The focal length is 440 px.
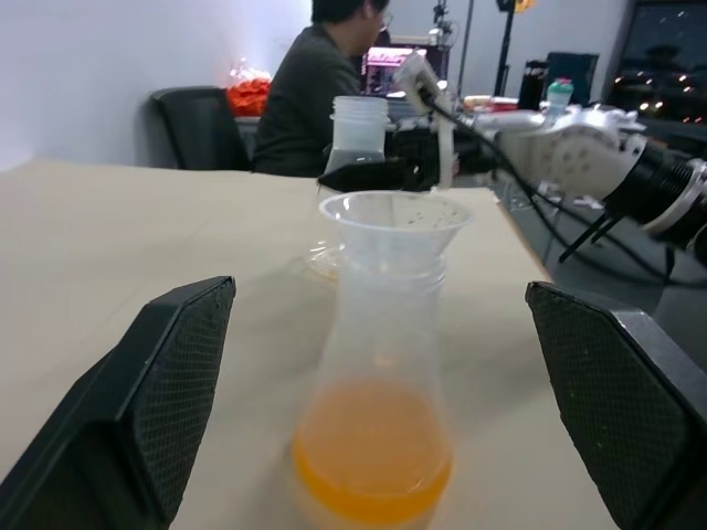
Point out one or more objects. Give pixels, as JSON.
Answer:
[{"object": "seated person", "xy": [319, 88]}]

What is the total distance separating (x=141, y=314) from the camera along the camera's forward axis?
73mm

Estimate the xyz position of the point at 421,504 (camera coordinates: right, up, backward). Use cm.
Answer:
(3.2, -11.1, -20.3)

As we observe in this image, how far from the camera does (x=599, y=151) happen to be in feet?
1.054

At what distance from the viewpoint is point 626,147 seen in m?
0.322

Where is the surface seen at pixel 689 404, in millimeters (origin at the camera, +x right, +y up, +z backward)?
(45, -19, -58)

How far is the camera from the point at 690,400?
58 mm

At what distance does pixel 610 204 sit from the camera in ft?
1.125

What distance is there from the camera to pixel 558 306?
0.290ft

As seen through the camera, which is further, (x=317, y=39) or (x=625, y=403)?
(x=317, y=39)

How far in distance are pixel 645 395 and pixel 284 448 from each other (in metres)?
0.198

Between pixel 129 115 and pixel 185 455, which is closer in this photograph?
pixel 185 455

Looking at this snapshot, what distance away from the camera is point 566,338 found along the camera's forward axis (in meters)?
0.085

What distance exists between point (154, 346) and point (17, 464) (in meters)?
0.021

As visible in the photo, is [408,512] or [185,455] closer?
[185,455]

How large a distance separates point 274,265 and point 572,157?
0.269 metres

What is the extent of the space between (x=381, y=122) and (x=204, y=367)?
0.308 m

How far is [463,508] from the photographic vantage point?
0.667 ft
